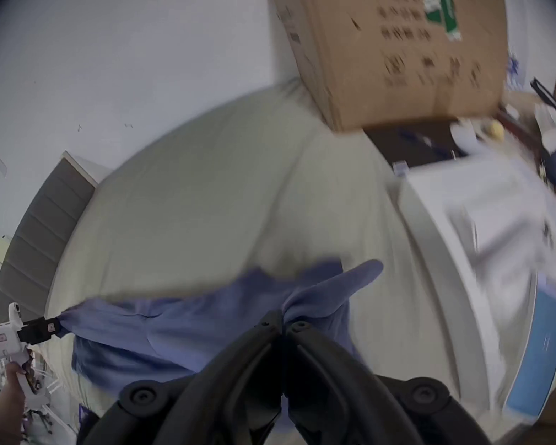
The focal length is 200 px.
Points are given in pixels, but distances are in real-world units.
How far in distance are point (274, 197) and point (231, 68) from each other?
0.79 meters

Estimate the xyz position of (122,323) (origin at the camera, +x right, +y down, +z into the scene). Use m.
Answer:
(-0.284, 0.181, 0.264)

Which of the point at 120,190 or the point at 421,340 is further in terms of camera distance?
the point at 120,190

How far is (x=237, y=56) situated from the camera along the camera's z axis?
0.69 meters

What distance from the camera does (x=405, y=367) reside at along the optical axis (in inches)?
5.61

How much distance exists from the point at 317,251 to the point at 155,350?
10.85 inches

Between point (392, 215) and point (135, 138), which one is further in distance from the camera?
point (135, 138)

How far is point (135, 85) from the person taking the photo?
0.69m

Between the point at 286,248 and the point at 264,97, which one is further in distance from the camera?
the point at 264,97

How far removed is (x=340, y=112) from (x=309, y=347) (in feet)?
1.39

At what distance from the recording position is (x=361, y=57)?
0.27 metres

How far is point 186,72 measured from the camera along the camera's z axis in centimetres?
70.6

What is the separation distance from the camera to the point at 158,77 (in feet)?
2.27

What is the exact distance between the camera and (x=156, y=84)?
2.353 ft

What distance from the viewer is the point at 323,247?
25.6cm

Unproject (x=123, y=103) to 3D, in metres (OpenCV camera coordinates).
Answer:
(-0.816, -0.630, 0.741)

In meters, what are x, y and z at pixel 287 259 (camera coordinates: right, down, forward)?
(0.012, 0.048, 0.263)

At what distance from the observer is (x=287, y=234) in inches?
11.21

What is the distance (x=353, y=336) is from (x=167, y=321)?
250 mm

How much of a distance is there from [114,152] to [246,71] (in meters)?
0.93

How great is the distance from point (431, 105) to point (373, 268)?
0.42 metres

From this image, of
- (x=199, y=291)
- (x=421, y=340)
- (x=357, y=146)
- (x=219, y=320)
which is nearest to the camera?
(x=421, y=340)

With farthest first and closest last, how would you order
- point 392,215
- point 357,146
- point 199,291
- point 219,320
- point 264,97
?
point 264,97 > point 357,146 > point 199,291 > point 392,215 > point 219,320
